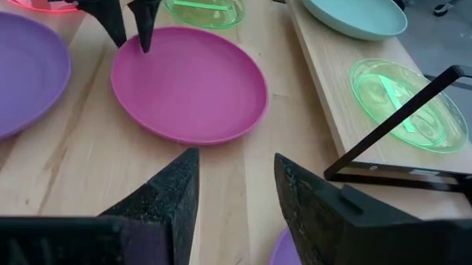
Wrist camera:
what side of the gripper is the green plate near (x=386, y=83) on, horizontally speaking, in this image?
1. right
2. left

1.

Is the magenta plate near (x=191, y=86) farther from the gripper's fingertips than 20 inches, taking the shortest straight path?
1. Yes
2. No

2.

